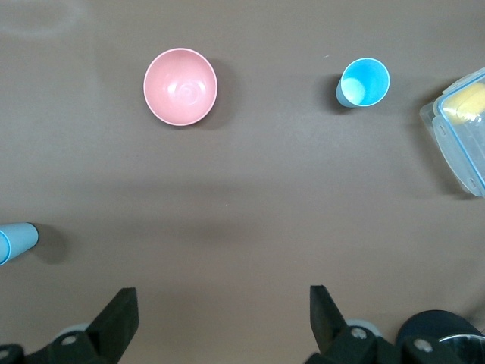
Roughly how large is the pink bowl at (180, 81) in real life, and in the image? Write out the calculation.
Real span ≈ 13.4 cm
Edges: (154, 113), (207, 60)
Apparent span = √((207 − 154)² + (113 − 60)²) = 75 px
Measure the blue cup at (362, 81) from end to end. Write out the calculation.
Real span ≈ 8.4 cm
Edges: (362, 58), (362, 106)
Apparent span = 106 − 58 = 48 px
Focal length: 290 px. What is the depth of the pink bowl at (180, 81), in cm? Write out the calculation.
Distance from the camera = focal length × real span ÷ apparent span = 290 × 13.4 ÷ 75 = 51.8 cm
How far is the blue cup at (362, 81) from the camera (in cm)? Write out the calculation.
Distance from the camera = focal length × real span ÷ apparent span = 290 × 8.4 ÷ 48 = 50.8 cm
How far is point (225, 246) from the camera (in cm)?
59.6
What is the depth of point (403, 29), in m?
0.527
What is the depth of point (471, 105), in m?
0.465
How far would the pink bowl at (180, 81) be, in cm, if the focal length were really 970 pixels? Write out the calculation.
Distance from the camera = focal length × real span ÷ apparent span = 970 × 13.4 ÷ 75 = 173.3 cm
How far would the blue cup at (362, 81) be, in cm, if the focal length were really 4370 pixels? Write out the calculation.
Distance from the camera = focal length × real span ÷ apparent span = 4370 × 8.4 ÷ 48 = 764.8 cm
